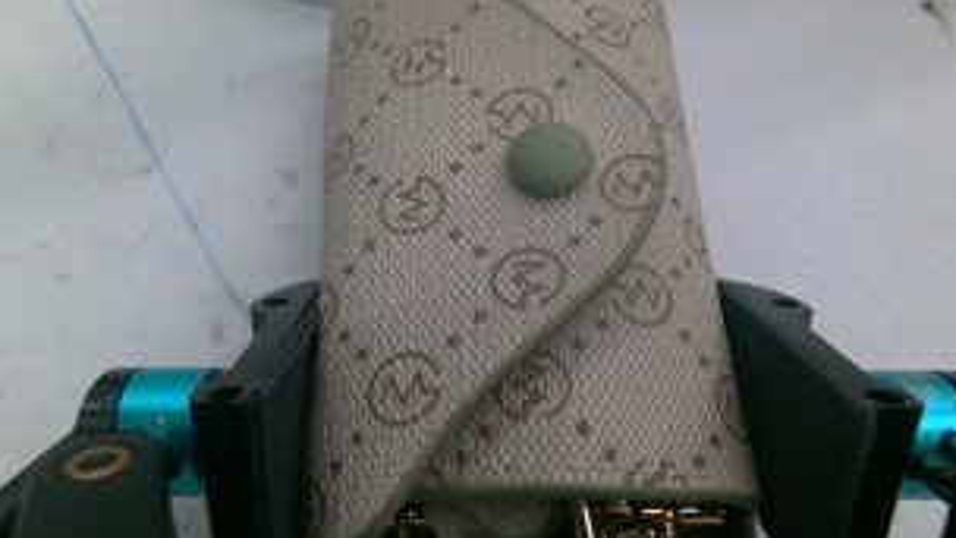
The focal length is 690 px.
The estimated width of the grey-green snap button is 0.010 metres.
